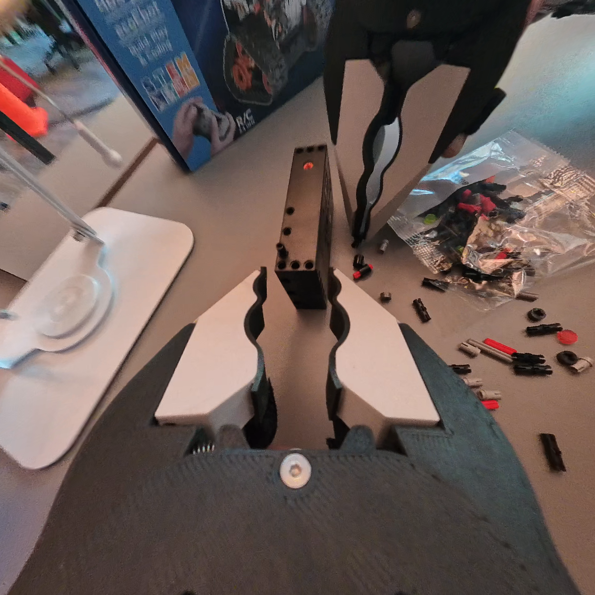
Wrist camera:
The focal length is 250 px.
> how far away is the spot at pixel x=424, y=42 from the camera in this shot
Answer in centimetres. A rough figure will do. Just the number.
13
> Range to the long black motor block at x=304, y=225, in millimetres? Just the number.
152
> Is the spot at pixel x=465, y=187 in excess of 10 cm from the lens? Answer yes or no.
Yes
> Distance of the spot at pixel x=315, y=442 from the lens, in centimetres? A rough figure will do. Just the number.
15
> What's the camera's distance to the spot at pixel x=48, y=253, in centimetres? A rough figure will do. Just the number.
29
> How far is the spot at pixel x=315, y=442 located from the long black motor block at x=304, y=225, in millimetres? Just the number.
133
